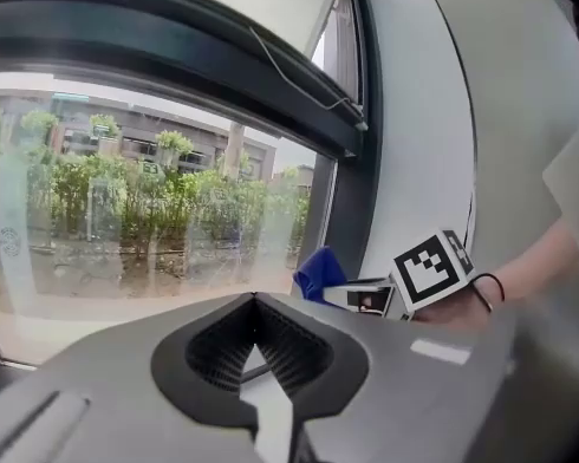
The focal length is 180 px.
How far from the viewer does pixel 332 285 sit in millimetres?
276

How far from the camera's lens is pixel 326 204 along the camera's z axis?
0.561m

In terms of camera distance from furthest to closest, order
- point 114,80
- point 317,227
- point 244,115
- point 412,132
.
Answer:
point 317,227
point 412,132
point 244,115
point 114,80

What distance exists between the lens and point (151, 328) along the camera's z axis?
5.8cm

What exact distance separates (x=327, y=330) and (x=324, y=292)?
212 millimetres

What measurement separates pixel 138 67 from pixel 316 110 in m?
0.322

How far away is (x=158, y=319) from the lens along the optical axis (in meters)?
0.066

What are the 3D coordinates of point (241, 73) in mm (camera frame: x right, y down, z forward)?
(-62, -232, 196)

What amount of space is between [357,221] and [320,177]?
0.178 meters

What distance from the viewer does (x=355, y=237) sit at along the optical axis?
520 millimetres

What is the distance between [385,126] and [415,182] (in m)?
0.187

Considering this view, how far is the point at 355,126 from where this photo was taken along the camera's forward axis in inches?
17.13

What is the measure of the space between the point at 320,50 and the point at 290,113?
0.578 m

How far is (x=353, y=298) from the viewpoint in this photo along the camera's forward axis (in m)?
0.231

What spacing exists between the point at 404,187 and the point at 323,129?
0.270m

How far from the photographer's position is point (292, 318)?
0.083 m

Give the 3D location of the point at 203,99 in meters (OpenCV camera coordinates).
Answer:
(-0.136, -0.219, 0.226)

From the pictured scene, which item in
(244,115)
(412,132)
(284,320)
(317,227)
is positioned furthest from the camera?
(317,227)

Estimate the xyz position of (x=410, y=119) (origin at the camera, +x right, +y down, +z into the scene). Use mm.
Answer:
(348, -292, 403)

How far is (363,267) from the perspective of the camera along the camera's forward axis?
1.716ft

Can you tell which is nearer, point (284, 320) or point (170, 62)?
point (284, 320)

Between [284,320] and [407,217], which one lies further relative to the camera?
[407,217]

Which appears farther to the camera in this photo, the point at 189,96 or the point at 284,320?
the point at 189,96
